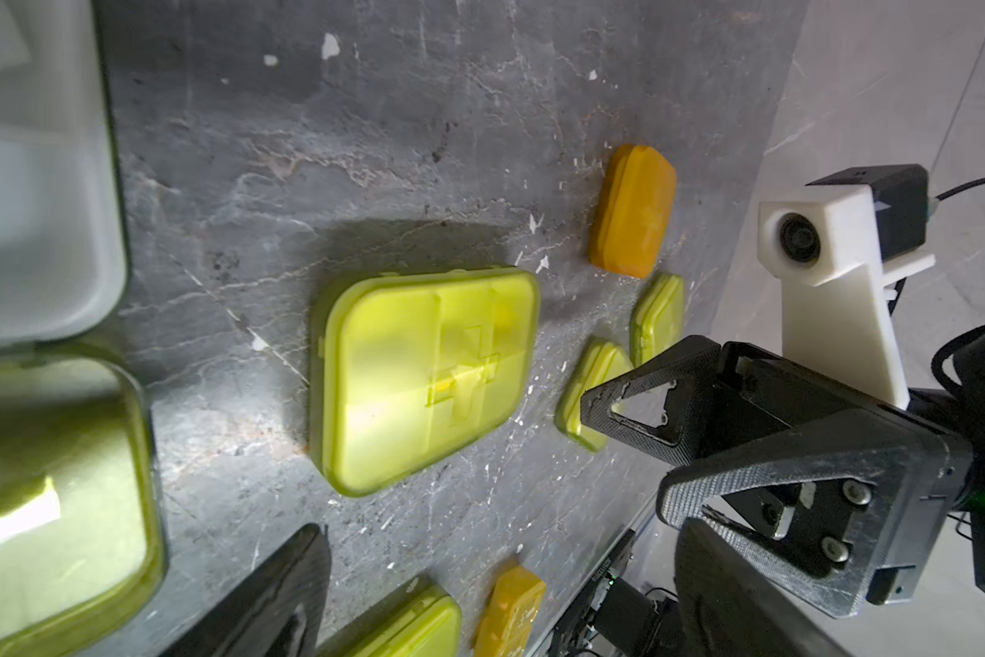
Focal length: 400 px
What are the components, in inches, of the vector that starts at the fingertips and ends at the yellow-green lid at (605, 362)? Use camera axes x right, y down, z forward.
(2.8, -0.9, 7.2)
